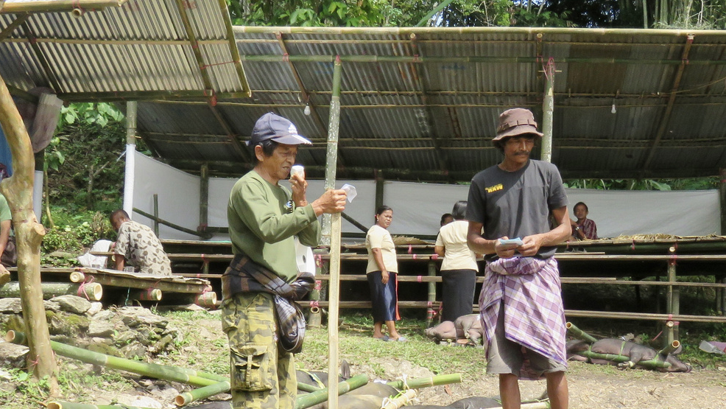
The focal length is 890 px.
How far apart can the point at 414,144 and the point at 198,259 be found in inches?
139

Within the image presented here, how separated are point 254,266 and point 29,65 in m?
6.82

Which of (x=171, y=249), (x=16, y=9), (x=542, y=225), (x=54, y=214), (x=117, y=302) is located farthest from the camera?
(x=54, y=214)

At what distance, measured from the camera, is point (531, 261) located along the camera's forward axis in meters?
4.64

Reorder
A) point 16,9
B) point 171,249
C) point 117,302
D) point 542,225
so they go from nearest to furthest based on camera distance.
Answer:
1. point 542,225
2. point 16,9
3. point 117,302
4. point 171,249

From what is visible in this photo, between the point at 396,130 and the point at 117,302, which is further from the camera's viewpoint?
the point at 396,130

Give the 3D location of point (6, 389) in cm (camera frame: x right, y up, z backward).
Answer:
(-240, -126, -627)

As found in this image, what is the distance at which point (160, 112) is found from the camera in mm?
13654

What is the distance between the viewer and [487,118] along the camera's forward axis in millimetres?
12365

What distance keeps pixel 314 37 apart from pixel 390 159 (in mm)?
3442

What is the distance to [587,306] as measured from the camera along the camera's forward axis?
13336 mm

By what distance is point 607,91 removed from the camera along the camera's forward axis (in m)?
11.3

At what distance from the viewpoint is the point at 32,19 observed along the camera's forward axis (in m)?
9.49

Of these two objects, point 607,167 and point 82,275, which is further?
point 607,167

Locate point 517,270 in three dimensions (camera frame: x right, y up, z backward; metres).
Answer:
(0.82, -0.35, -4.65)

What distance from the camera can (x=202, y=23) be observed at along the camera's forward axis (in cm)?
944

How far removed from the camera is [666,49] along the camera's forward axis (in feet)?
33.6

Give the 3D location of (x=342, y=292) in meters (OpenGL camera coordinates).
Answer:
(-0.28, -1.29, -13.12)

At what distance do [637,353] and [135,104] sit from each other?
25.1 feet

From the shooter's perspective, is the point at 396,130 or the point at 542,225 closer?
the point at 542,225

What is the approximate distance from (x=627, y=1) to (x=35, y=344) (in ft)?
57.4

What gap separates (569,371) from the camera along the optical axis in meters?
8.47

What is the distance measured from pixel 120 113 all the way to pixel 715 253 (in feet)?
32.7
